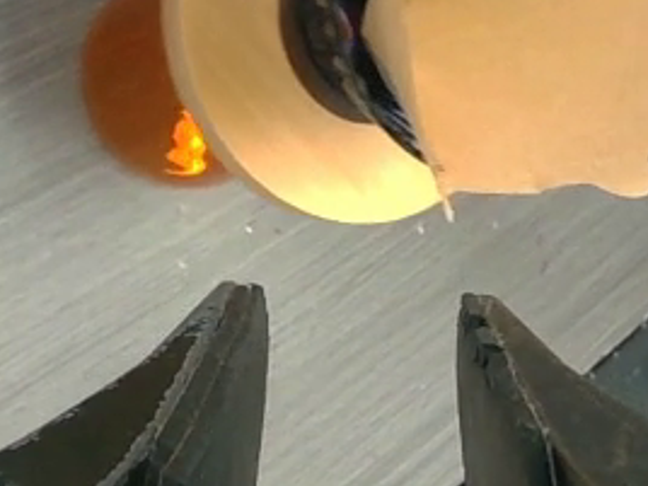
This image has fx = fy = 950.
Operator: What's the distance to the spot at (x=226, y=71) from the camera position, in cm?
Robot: 25.7 centimeters
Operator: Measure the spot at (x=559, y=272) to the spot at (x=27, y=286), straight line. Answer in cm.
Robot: 28.9 centimeters
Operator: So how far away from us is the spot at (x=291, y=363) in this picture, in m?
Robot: 0.435 meters
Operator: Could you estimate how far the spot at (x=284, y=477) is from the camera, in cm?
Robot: 43.5 centimeters
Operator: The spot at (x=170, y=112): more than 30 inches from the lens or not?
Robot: no
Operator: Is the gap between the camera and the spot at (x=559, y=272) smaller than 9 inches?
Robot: no
